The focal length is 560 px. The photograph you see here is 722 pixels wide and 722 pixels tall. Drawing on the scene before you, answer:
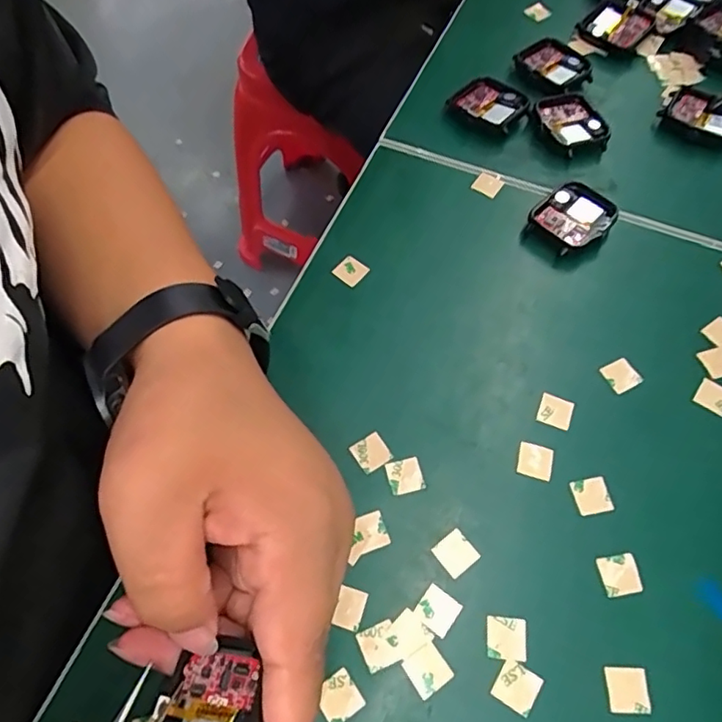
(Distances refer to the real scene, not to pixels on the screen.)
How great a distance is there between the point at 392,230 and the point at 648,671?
0.806 feet

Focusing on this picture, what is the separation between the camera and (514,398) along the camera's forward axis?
273 millimetres

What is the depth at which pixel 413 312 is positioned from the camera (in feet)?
0.996

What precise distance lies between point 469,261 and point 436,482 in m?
0.133

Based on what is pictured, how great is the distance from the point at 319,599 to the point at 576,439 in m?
0.150

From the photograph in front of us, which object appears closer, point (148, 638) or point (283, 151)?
point (148, 638)

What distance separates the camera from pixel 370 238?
0.324m

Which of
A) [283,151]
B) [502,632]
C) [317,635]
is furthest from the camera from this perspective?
[283,151]

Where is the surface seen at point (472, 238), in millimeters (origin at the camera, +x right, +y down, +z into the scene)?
(65, -71, 328)

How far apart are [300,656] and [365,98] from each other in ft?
1.988

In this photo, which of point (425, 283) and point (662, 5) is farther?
point (662, 5)

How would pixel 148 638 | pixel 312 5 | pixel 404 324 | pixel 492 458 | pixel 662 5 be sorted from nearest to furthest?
pixel 148 638 < pixel 492 458 < pixel 404 324 < pixel 662 5 < pixel 312 5

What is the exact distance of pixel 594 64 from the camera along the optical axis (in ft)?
1.247

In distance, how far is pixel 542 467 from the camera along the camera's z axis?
257 mm

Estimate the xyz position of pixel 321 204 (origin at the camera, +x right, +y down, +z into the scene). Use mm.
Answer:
(-92, -362, 1301)

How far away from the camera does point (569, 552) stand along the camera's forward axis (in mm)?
241

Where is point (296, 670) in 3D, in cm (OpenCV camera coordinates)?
(-1.9, 9.2, 16.6)

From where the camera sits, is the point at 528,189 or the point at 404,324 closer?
the point at 404,324

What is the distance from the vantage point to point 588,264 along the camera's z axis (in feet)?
1.027

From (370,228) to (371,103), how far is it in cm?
36.6

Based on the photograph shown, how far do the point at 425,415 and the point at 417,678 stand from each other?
11.2cm

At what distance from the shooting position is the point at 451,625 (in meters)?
0.228

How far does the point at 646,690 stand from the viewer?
0.216m
